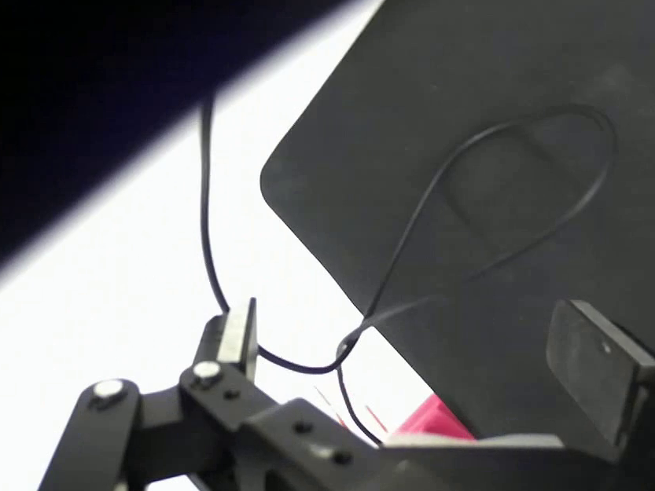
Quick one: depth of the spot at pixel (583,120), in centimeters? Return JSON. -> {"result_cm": 24.7}
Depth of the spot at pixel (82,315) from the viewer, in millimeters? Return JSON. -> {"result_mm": 512}
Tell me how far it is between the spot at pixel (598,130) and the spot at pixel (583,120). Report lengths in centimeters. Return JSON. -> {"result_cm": 0.7}
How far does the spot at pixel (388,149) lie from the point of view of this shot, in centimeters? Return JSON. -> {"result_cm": 29.7}
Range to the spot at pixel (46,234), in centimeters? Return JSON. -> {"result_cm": 49.3}
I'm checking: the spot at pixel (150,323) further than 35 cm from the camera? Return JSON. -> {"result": true}
